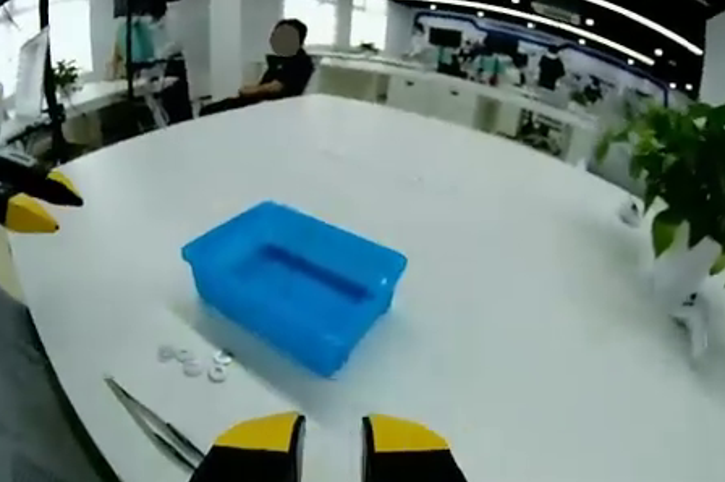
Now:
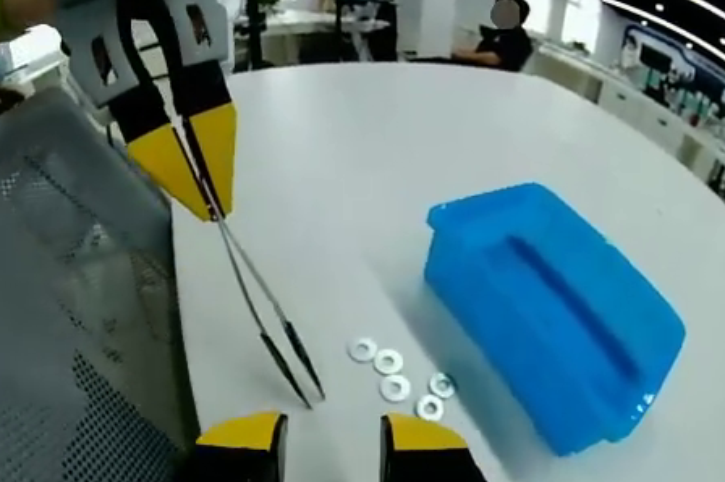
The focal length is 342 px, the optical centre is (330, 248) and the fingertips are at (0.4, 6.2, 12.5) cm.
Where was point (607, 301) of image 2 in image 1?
[343, 265]
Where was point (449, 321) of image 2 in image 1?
[221, 317]
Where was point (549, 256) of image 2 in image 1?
[293, 249]
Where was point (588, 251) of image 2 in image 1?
[317, 236]
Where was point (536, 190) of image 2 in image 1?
[268, 206]
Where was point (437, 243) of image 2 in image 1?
[196, 271]
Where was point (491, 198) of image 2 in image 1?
[230, 225]
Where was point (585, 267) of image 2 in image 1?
[318, 248]
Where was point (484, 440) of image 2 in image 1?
[273, 386]
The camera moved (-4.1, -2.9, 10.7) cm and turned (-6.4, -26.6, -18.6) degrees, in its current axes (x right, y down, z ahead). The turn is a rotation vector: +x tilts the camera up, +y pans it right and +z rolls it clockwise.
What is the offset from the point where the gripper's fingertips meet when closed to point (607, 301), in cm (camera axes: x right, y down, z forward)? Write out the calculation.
Same point in image 1: (343, 265)
Lens distortion: too large to triangulate
Depth ≈ 18.3 cm
Right of the camera ≈ 19.8 cm
Down from the camera ≈ 3.8 cm
From the fingertips = (right, down, depth) − fingertips = (19.8, 3.8, 18.3) − (0.4, 6.2, 12.5) = (19.4, -2.4, 5.8) cm
Would closing now pinch that exact spot? no
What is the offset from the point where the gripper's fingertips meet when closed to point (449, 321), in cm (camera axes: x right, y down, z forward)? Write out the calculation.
Same point in image 1: (221, 317)
Lens distortion: too large to triangulate
Depth ≈ 20.4 cm
Right of the camera ≈ 7.5 cm
Down from the camera ≈ 4.6 cm
From the fingertips = (right, down, depth) − fingertips = (7.5, 4.6, 20.4) − (0.4, 6.2, 12.5) = (7.1, -1.6, 7.9) cm
Would closing now pinch that exact spot? no
